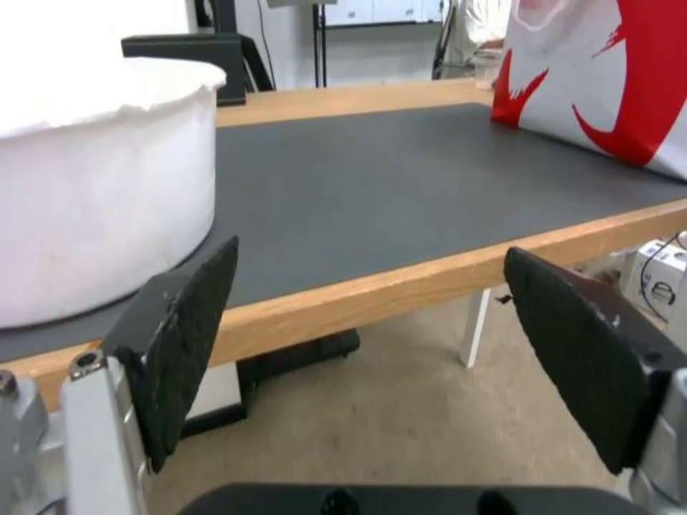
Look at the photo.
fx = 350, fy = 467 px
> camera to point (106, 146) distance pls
That's 0.182 metres.
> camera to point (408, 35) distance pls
That's 3.097 metres.
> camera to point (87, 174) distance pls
That's 0.181 metres.
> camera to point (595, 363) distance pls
That's 0.085 metres.
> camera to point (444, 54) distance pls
That's 2.361 metres.
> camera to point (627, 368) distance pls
That's 0.077 metres.
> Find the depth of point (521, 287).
0.114 metres or so.
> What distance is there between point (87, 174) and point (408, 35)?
The distance is about 3.347 metres.
